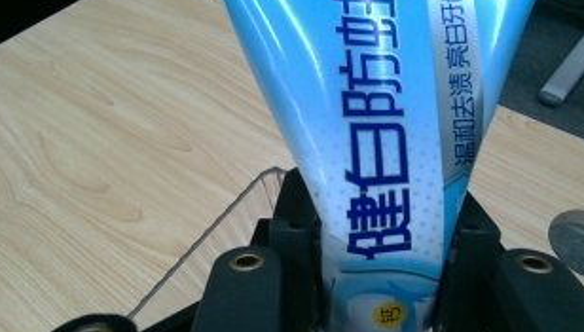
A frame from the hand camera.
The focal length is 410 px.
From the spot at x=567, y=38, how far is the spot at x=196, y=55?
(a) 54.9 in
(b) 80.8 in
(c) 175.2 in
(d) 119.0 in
(a)
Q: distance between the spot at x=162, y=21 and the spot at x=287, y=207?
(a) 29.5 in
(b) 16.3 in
(b)
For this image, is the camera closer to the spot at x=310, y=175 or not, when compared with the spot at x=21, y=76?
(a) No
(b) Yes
(b)
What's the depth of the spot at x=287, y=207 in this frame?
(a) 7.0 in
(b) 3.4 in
(b)
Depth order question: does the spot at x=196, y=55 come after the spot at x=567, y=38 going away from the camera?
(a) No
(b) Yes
(a)
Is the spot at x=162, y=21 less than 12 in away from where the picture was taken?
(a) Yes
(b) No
(b)
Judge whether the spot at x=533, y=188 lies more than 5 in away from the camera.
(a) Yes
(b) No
(a)
